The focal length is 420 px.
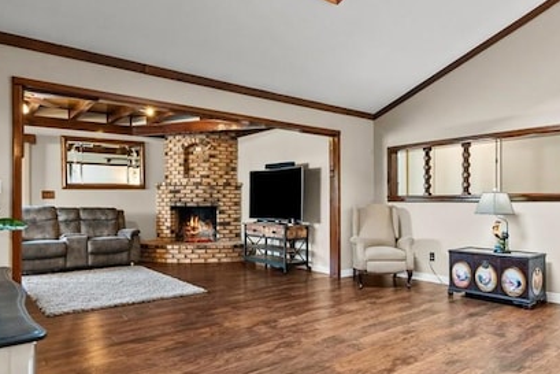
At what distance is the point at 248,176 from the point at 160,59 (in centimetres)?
376

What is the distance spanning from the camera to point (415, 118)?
17.3 feet

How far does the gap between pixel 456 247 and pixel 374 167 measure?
1638 mm

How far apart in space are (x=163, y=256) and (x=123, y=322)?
3.62 meters

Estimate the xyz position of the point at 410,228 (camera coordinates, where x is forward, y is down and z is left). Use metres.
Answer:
(5.30, 0.53, -1.69)

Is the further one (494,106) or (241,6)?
(494,106)

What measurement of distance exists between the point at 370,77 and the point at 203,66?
1.88 metres

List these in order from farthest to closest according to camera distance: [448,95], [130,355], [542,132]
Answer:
[448,95] → [542,132] → [130,355]

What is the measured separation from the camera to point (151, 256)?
7.31m

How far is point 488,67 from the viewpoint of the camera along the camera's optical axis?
14.8 ft

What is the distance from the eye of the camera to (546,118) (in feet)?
13.2

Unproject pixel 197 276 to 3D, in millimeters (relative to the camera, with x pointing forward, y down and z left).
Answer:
(5853, 1217, 1094)

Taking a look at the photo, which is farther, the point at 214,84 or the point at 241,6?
the point at 214,84

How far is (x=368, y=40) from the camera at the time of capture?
13.6 ft

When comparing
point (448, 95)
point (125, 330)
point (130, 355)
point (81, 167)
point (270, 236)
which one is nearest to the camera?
point (130, 355)

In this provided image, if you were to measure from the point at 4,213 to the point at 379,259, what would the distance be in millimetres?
3571

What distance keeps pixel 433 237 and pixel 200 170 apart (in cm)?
440

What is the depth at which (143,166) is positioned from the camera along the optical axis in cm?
816

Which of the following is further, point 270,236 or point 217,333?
point 270,236

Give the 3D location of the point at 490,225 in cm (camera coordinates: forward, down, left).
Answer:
(446, 43, -235)

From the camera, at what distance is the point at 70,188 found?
24.9 feet

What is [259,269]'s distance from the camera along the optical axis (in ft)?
21.0

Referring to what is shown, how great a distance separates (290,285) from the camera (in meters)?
5.03
